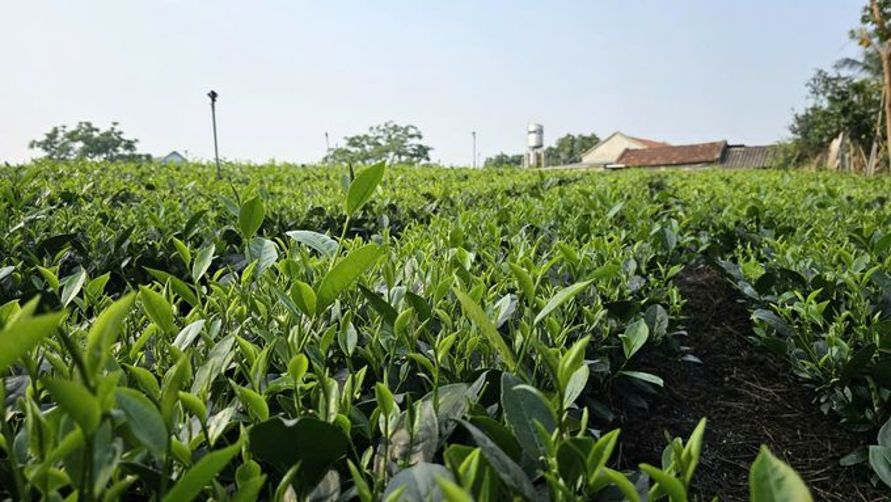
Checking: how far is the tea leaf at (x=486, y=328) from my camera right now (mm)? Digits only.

503

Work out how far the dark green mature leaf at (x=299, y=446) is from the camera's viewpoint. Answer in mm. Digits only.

461

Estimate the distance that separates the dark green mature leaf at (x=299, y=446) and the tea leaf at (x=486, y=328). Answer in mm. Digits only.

157

